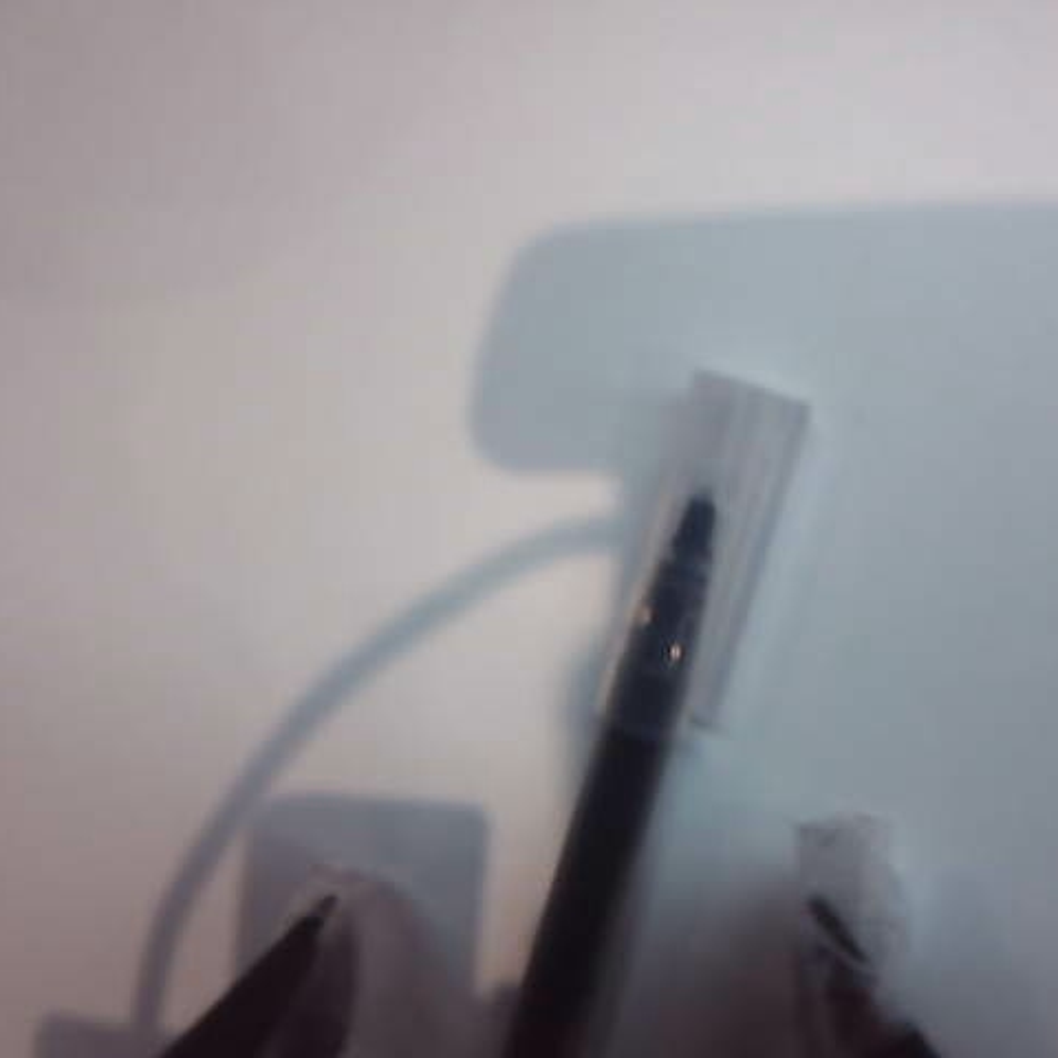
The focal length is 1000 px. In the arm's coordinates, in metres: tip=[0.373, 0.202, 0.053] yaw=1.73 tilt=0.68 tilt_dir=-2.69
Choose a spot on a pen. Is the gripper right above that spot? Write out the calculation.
Pen: at (627, 759)
Going straight down, the gripper lands at: (598, 897)
Error right in the image ≈ 0.003 m
Error up in the image ≈ 0.014 m
Image right, in the arm's axes = (cos(yaw), sin(yaw)) = (cos(1.73), sin(1.73)) = (-0.159, 0.987)
Image up, in the arm's axes = (-sin(yaw), cos(yaw)) = (-0.987, -0.159)
Move = error right · image right + error up · image up = 0.003 · (-0.159, 0.987) + 0.014 · (-0.987, -0.159) = (-0.014, 0.001) m
Target = tip + move = (0.373, 0.202) + (-0.014, 0.001) = (0.359, 0.203) m
Length of the move = √((-0.014)² + 0.001²) = 0.014 m
Lined up (within 0.02 m)? 0.014 < 0.02, so yes
